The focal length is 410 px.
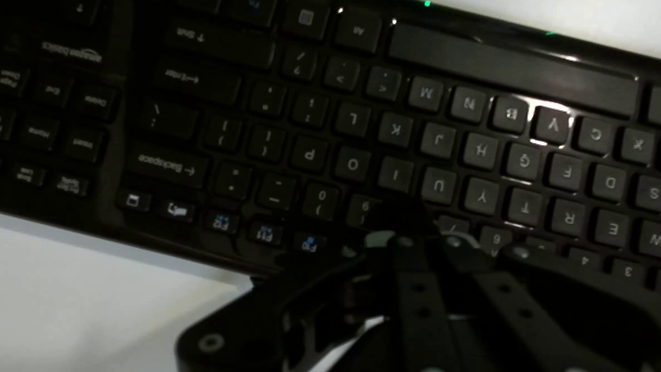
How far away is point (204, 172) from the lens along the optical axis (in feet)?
0.564

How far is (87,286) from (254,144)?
0.338ft

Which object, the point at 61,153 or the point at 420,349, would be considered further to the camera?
the point at 61,153

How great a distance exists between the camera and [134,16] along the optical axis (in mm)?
178

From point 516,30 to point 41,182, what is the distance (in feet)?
0.708

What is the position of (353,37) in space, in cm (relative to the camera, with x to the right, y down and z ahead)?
(1.0, -6.5, 17.9)

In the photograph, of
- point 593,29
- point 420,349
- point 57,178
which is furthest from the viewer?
point 593,29

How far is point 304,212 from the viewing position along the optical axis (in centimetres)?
17.1

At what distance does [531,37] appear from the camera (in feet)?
0.601

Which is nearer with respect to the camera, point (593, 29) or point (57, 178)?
point (57, 178)

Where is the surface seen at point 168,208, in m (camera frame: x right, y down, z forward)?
(-0.068, 0.010, 0.171)

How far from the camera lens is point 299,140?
174mm

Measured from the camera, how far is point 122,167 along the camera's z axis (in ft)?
0.567

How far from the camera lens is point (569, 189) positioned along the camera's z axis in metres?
0.175

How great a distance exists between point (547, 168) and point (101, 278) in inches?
8.08

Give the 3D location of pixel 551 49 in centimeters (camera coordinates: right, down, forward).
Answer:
(9.8, -6.1, 18.2)

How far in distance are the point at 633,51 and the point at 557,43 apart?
0.045 m

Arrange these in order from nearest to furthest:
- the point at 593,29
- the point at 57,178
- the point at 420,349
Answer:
the point at 420,349, the point at 57,178, the point at 593,29

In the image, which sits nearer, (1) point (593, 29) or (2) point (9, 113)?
(2) point (9, 113)

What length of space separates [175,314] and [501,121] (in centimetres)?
16.9

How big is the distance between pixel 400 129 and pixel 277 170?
56 mm

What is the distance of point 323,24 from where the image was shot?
17.9 cm

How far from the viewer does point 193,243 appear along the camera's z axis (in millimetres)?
171
